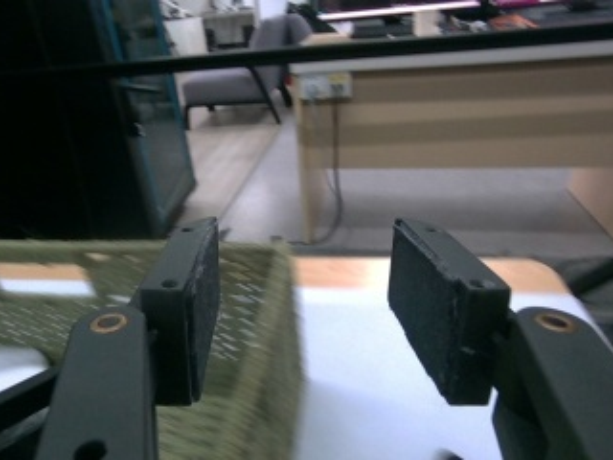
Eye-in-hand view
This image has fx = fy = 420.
[request] Find a wooden desk. Give the pixel, then the depth in feet.
[reply] 483,125, 4.6 ft
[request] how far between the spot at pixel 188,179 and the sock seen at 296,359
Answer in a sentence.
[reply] I can't spot any sock.
[request] Length of the straight line joining the spot at pixel 437,46 and the spot at pixel 108,135? Answer in a sentence.
[reply] Between the spot at pixel 437,46 and the spot at pixel 108,135, the distance is 3.5 ft.
[request] depth from camera for the spot at pixel 541,326
Answer in a sentence.
[reply] The spot at pixel 541,326 sits 0.2 ft from the camera.
